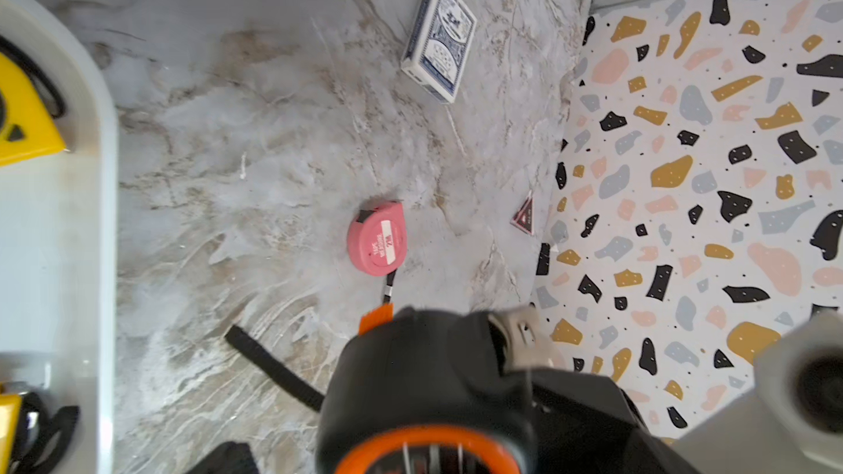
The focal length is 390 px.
Q: Looking at the image, is the pink tape measure situated on the gripper's left or right?
A: left
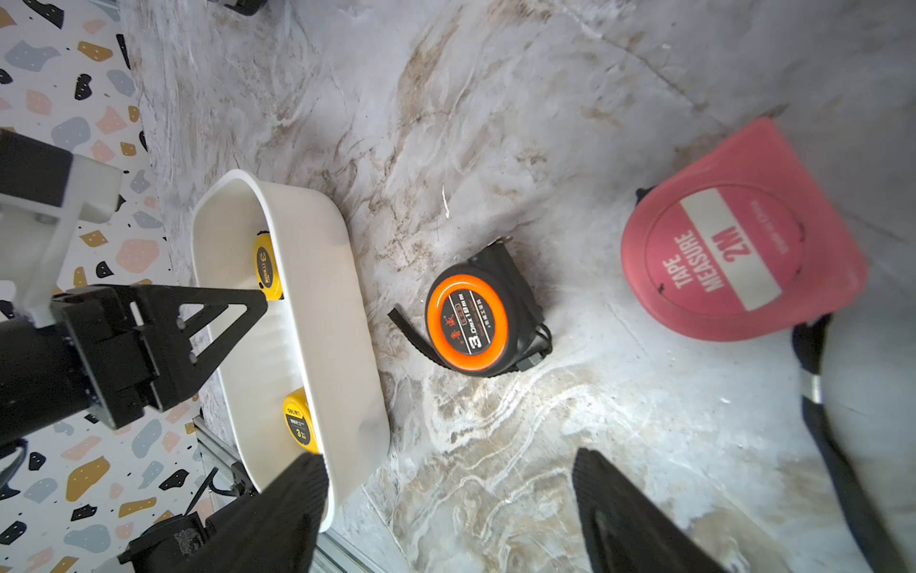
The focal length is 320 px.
Q: Looking at the image, is the orange-and-black tape measure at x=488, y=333 situated on the gripper's left or right?
A: right
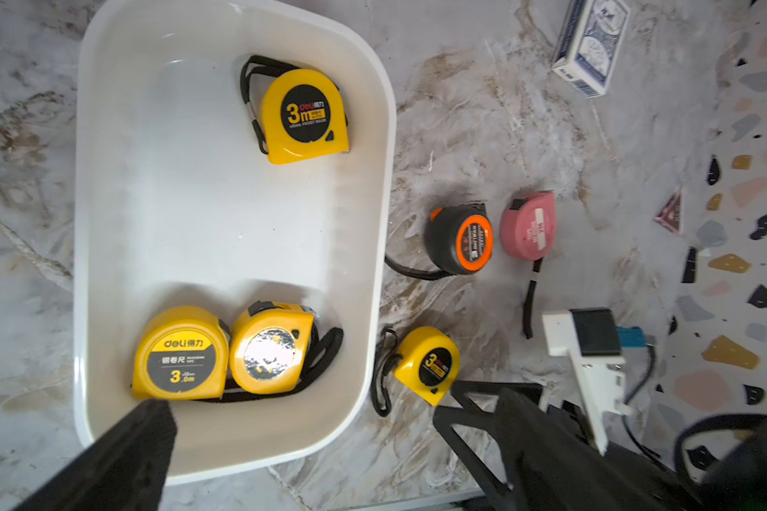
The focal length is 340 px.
Q: Looking at the image, is the black strap at x=385, y=361 situated on the gripper's left or right?
A: right
